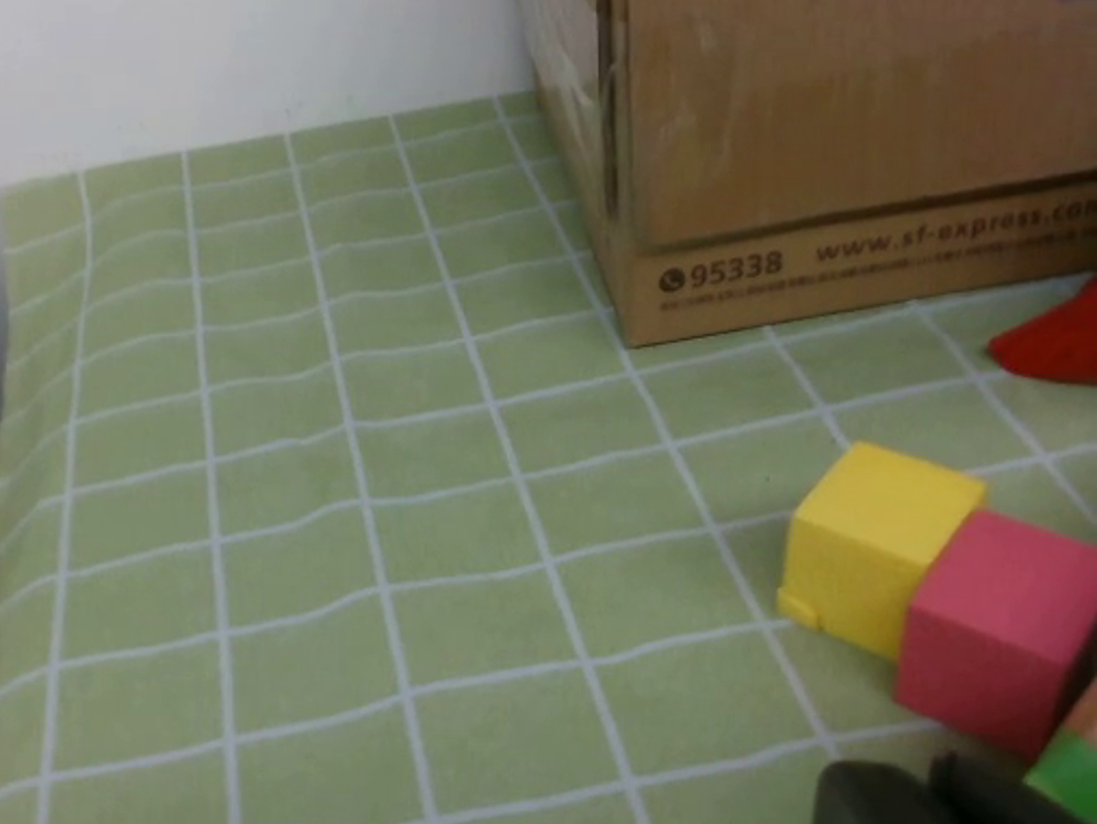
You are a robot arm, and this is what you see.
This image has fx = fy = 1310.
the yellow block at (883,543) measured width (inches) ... 1.4
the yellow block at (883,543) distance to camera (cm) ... 32.0
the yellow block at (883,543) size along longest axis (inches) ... 2.0
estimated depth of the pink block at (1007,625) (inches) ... 11.6
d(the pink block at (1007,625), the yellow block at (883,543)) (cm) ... 3.6
